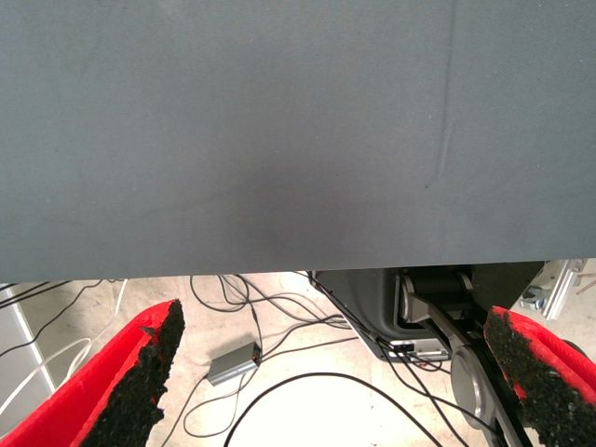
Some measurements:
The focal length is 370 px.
I need the length of the small grey box. 0.8 ft
I'm curious how wide the small grey box is. 0.3 ft
